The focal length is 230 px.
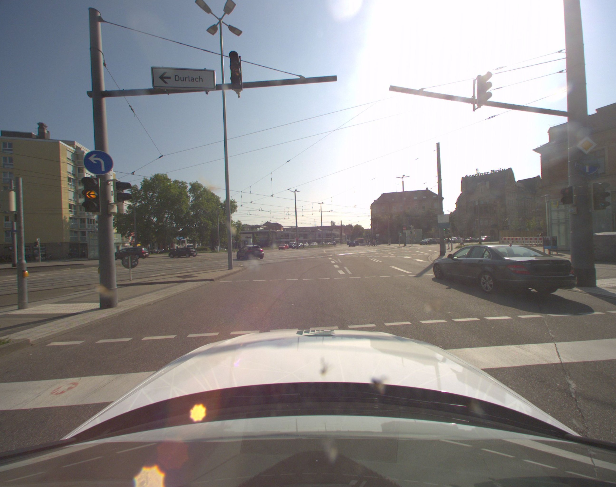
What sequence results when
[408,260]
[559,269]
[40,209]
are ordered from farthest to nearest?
[40,209], [408,260], [559,269]

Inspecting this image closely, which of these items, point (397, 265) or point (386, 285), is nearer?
point (386, 285)

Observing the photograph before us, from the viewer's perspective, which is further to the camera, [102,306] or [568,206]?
[568,206]

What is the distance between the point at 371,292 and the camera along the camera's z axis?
6875mm

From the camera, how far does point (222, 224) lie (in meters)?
69.9

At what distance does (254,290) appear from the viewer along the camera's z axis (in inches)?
296

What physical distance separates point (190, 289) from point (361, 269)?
8.62 meters

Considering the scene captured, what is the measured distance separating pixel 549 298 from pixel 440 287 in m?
2.48

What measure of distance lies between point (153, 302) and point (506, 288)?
947 centimetres

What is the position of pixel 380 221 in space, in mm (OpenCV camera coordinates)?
(23116, -6975, 77856)

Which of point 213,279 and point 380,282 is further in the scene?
point 213,279

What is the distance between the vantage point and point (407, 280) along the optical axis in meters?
9.21

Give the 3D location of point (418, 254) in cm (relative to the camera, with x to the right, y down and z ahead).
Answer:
(1059, 124, 2306)

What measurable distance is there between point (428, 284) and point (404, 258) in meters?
11.9

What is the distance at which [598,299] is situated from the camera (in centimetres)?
575

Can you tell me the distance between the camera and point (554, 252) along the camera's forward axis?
20.1 feet

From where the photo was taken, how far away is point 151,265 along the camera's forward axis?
19802 mm

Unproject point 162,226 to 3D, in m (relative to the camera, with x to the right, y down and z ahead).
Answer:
(-36.40, -3.81, 55.87)

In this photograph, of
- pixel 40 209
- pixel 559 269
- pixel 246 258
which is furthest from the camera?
pixel 40 209

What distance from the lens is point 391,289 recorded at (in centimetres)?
744

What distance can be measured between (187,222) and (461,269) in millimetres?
67060

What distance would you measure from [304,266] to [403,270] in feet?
19.5

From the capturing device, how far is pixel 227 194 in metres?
13.2
